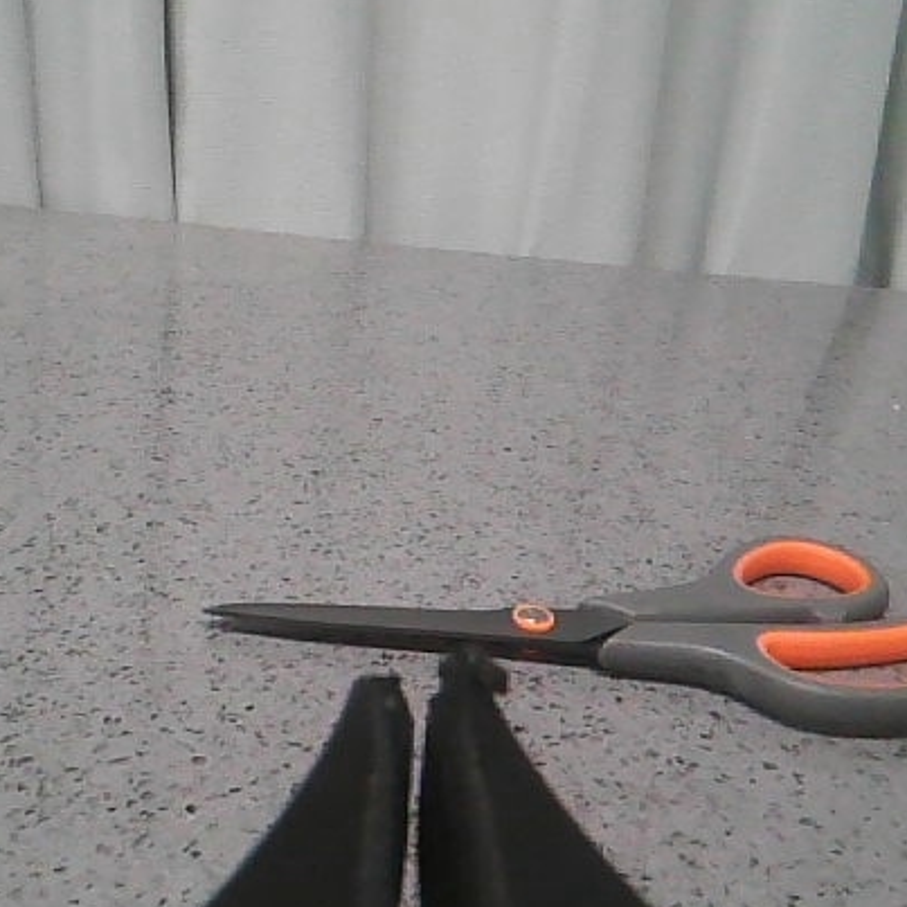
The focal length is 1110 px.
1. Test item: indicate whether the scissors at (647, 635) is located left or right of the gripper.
Right
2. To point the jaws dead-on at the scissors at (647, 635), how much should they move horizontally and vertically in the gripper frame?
58 millimeters right, 70 millimeters down
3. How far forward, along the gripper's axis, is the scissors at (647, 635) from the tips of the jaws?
144 millimeters
